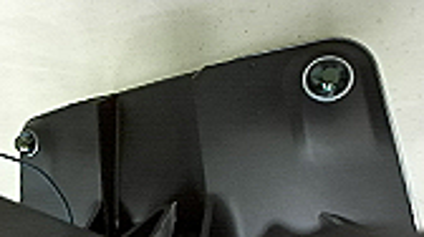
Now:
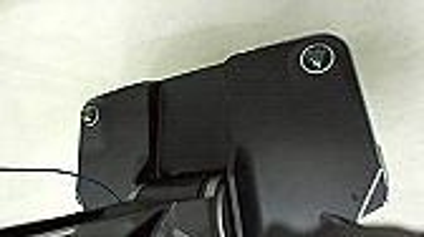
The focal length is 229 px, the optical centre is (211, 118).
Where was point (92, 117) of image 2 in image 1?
[30, 145]
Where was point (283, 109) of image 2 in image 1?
[278, 150]
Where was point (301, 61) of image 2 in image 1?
[304, 83]
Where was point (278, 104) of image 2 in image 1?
[271, 143]
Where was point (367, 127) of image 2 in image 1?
[399, 182]
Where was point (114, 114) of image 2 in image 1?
[59, 141]
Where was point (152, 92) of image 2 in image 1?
[105, 111]
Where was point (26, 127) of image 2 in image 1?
out of view
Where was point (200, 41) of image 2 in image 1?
[174, 31]
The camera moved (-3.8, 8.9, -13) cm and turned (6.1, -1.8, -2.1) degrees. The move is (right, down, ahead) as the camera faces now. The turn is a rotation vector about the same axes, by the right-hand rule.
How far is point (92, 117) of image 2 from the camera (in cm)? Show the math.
Match in image 1: (30, 145)
Lens distortion: small
Without the rotation = (30, 145) rotated by (-6.1, 1.8, 2.1) degrees = (37, 163)
Parallax in x = 37 − 92 = -55 px
Pixels from centre = 37 − 211 = -174 px
Depth = (focal length × move right − pixels from centre × move ahead) ÷ parallax = (229 × (-3.8) − (-174) × (-13)) ÷ (-55) = (-870.2 − 2262) ÷ (-55) = -3132.2 ÷ (-55) = 56.9 cm
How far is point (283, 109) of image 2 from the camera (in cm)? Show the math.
Match in image 1: (278, 150)
Lens distortion: small
Without the rotation = (278, 150) rotated by (-6.1, 1.8, 2.1) degrees = (286, 178)
Parallax in y = 178 − 109 = 69 px
Pixels from centre = 178 − 118 = 60 px
Depth = (focal length × move down − pixels from centre × move ahead) ÷ parallax = (229 × 8.9 − 60 × (-13)) ÷ 69 = (2038.1 − (-780)) ÷ 69 = 2818.1 ÷ 69 = 40.8 cm
